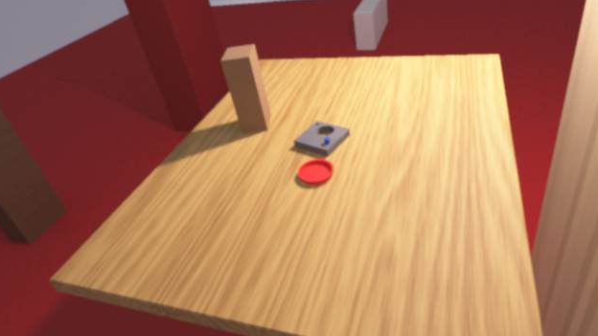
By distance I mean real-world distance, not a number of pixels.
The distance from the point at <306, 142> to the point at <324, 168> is 8.4 cm.
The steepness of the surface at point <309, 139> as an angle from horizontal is 1 degree.
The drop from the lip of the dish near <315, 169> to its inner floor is 0.8 cm.
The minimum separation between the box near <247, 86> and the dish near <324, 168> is 17.3 cm.
